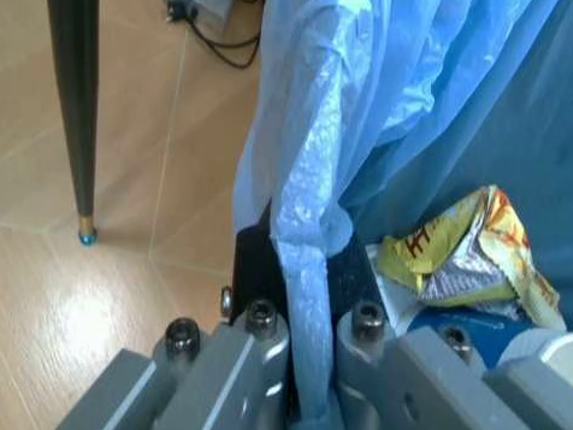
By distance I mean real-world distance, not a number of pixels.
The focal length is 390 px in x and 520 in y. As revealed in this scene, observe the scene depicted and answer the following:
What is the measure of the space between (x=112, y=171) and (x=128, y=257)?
14.2 cm

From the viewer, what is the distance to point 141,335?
73.3cm

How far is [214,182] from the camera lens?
856 mm

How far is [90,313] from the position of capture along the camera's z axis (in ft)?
2.35

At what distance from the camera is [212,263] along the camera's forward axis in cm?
81.3

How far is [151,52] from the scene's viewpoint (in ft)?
2.90

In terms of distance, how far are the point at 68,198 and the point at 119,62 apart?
0.857 feet

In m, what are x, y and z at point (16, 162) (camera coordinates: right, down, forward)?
(-0.533, -0.078, 0.738)

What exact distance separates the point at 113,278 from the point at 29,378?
190 mm

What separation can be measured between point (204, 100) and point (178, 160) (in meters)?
0.13

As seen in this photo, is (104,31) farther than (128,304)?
Yes

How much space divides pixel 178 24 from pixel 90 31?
1.921 ft

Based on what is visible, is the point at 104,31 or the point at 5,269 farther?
the point at 104,31

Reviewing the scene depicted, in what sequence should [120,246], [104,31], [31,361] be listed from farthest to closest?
[104,31] → [120,246] → [31,361]

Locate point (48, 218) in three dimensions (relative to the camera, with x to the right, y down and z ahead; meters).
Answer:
(-0.462, 0.005, 0.732)

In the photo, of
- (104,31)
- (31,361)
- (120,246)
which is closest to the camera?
(31,361)

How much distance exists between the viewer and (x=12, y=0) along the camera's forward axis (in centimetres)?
81.5

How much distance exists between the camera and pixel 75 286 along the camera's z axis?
2.357ft

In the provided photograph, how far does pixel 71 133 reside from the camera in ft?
1.58

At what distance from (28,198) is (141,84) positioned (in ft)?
0.96

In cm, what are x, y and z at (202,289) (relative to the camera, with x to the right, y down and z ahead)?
(-17.1, 11.5, 79.4)

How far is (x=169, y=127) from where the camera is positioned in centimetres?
85.5

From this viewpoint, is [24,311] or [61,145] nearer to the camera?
[24,311]
